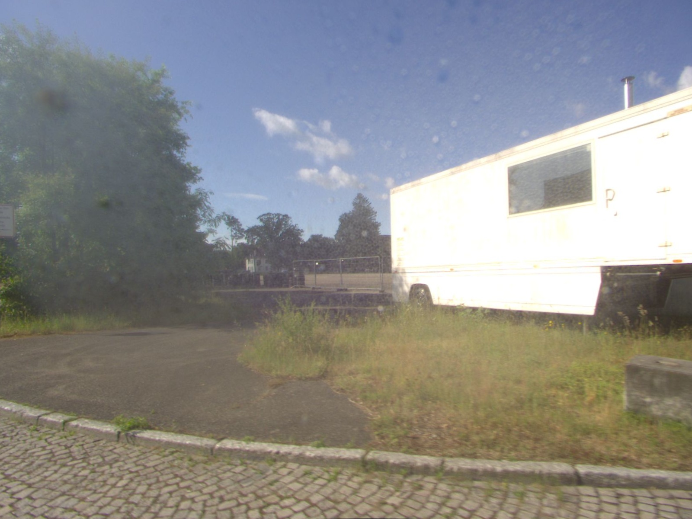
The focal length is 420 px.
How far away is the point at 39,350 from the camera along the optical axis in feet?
25.4

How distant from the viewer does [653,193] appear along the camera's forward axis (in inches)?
250

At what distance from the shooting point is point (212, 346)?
7.91 m

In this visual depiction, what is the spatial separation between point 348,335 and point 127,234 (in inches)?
357

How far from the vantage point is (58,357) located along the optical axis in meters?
7.17

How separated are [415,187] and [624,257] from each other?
235 inches

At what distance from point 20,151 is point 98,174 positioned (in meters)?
2.42

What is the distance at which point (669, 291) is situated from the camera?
824cm

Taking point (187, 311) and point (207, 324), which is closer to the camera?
point (207, 324)

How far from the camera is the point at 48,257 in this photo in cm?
1157

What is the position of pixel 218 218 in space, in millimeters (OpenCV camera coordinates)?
(-4227, -1306, 14459)

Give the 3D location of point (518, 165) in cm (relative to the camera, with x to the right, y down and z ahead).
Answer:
(358, -187, 865)

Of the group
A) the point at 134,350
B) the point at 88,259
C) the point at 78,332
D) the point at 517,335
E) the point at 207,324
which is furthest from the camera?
the point at 88,259

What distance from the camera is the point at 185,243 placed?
524 inches

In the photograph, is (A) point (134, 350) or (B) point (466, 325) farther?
(B) point (466, 325)

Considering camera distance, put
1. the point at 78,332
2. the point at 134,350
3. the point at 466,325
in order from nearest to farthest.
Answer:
the point at 134,350, the point at 466,325, the point at 78,332

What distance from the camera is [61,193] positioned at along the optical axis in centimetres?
1188

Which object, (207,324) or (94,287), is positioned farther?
(94,287)

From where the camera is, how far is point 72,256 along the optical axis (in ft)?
38.1

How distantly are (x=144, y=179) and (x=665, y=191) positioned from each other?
13.9 metres

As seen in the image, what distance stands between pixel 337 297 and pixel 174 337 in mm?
11994

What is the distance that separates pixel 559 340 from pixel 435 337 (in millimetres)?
2075

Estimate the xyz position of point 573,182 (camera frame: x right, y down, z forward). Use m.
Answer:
(5.47, -1.78, 9.96)
